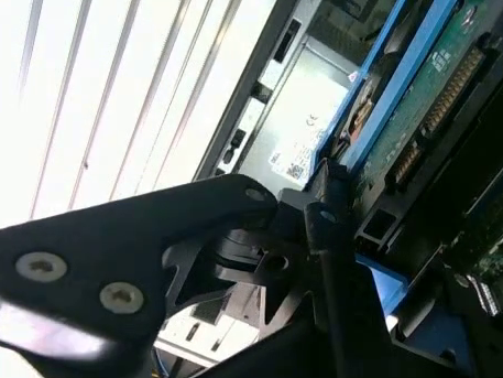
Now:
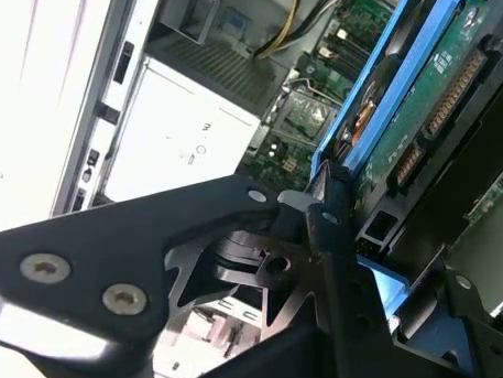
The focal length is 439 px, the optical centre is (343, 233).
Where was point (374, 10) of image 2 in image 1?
out of view
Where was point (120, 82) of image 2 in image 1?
[280, 60]
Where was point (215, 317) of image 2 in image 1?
hidden
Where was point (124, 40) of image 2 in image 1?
[292, 18]
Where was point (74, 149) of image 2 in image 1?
[222, 129]
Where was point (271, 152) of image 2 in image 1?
hidden
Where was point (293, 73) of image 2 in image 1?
hidden
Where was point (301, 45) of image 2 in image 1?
hidden
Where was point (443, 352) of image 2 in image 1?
on the gripper
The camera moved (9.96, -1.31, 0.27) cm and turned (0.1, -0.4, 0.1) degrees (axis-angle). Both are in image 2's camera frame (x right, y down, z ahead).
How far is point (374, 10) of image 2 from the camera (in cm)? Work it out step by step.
Match in image 1: out of view, so can't triangulate
Depth: about 37.7 cm
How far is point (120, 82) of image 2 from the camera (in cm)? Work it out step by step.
Match in image 1: (280, 60)
Lens distortion: small
Corrected for the turn = (280, 60) rotated by (-0.1, 0.4, -0.1) degrees = (283, 61)
Shift in x = 283 - 120 = 163 px
Pixels from centre = 283 - 343 = -60 px
Depth = (focal length * move right - pixels from centre * move ahead) / shift = (439 * 9.96 - (-60) * 0.27) / 163 = (4372.44 - (-16.2)) / 163 = 4388.64 / 163 = 26.9 cm
